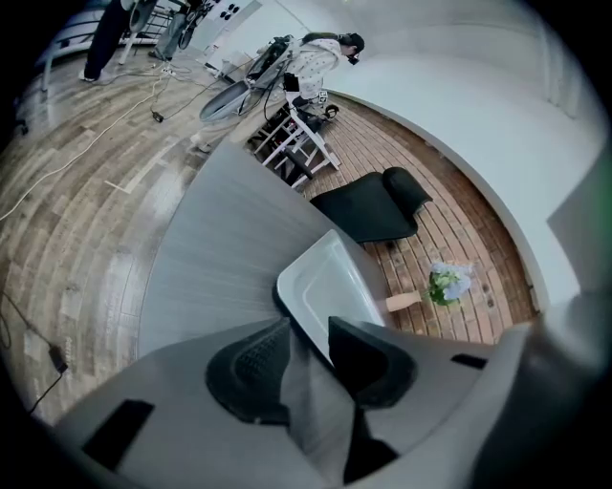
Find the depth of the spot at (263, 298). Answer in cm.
12.8 cm.
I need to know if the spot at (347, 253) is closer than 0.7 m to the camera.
Yes.
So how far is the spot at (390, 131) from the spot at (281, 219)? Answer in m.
1.430 m.
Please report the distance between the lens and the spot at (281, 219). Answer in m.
0.203 m.
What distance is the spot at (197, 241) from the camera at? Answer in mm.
99 mm.
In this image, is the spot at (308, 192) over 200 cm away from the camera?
No.
